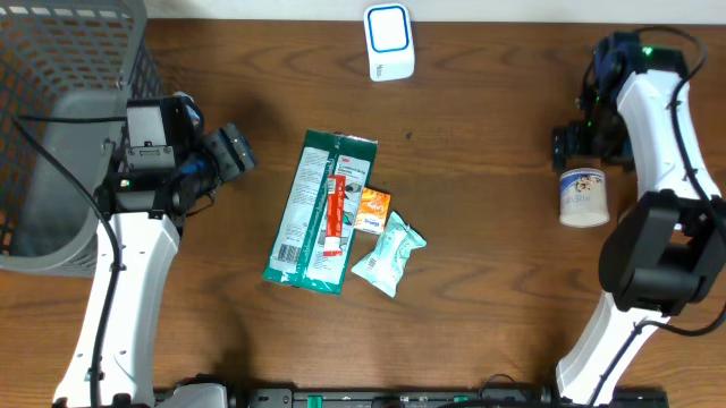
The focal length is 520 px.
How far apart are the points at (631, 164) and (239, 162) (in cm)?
56.7
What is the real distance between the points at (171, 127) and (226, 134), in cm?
12.8
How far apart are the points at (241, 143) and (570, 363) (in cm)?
52.1
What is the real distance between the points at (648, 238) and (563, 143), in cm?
33.4
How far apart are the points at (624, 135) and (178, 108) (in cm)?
58.5
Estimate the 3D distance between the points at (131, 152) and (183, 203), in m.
0.085
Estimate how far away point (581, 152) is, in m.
0.767
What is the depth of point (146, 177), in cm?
52.0
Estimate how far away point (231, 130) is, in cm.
69.4
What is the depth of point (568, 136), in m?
0.782
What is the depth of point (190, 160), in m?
0.625
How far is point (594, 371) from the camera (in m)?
0.628
